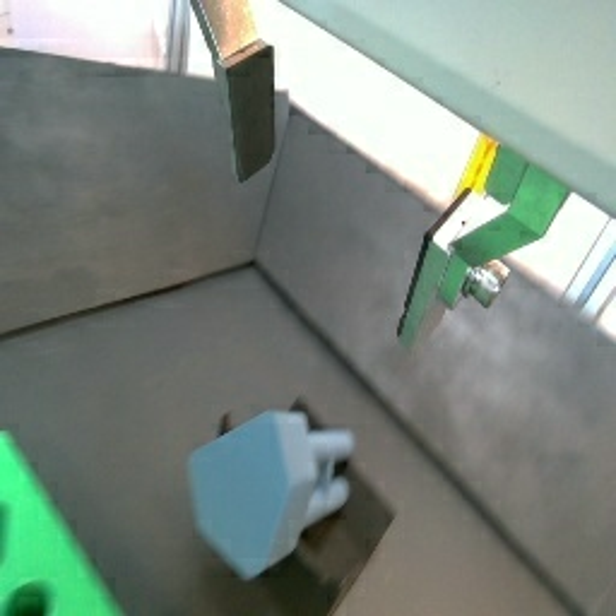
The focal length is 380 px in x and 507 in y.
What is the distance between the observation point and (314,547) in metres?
0.31

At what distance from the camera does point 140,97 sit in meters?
0.46

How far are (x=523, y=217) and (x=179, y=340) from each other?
0.39m

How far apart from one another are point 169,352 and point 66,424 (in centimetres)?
11.4

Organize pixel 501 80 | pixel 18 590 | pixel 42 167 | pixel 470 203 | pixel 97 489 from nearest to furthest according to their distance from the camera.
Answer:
1. pixel 501 80
2. pixel 470 203
3. pixel 18 590
4. pixel 97 489
5. pixel 42 167

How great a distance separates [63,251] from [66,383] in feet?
0.36

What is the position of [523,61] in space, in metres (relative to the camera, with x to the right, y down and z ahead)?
(0.037, -0.031, 0.061)

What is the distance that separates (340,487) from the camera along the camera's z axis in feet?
1.06

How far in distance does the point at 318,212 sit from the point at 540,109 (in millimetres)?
505

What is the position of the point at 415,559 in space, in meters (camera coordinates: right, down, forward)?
(0.104, 0.169, 0.339)

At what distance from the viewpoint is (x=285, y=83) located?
75.6 cm

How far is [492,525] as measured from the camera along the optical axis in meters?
0.39

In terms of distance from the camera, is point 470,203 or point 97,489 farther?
point 97,489

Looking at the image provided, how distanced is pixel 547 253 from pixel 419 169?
20.4cm

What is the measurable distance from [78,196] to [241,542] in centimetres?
34.1

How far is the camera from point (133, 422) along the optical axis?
13.45 inches

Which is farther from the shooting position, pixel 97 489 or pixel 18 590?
pixel 97 489

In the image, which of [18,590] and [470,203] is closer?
[470,203]

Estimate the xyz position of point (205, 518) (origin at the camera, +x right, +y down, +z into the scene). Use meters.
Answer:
(-0.055, 0.091, 0.217)

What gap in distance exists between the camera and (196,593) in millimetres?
269

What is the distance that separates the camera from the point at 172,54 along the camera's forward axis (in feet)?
2.96

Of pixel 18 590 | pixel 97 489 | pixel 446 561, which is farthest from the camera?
pixel 446 561

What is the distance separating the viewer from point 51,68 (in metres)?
0.39
